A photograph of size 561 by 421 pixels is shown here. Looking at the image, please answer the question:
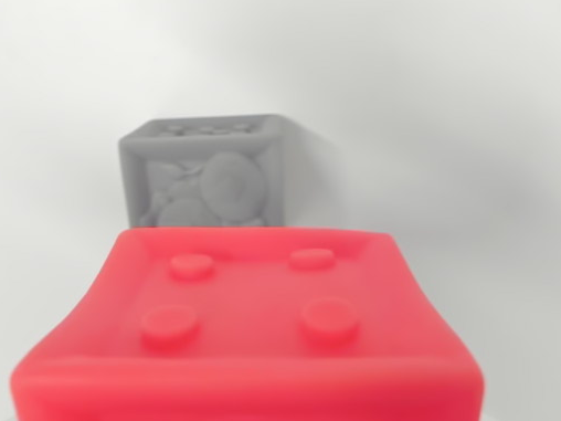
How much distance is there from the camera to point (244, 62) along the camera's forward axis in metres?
0.233

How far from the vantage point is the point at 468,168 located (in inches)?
9.66

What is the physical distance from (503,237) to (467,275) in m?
0.023

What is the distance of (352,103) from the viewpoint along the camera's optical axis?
0.780ft

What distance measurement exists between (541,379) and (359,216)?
0.123 metres

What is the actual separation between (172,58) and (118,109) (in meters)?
0.032

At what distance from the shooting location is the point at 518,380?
273 mm

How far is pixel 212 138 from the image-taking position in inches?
7.39

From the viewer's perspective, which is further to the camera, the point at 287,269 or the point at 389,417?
the point at 287,269

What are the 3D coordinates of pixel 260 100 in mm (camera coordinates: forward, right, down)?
(237, -9, -47)

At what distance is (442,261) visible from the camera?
0.840 ft

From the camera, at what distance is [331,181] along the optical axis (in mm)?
246

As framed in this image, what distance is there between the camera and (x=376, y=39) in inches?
9.11

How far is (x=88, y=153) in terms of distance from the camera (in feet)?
0.793

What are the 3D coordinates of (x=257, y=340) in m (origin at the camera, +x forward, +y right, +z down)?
(0.072, -0.003, 0.017)

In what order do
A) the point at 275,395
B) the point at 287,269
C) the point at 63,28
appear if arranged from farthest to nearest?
the point at 63,28, the point at 287,269, the point at 275,395

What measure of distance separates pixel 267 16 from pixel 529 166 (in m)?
0.128

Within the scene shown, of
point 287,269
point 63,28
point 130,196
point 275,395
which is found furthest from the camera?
point 63,28

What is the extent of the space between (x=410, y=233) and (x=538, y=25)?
98 millimetres

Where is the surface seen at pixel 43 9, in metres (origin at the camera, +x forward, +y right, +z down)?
(0.227, -0.095, -0.081)

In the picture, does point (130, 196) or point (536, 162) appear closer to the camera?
point (130, 196)

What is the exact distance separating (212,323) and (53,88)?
19.2cm
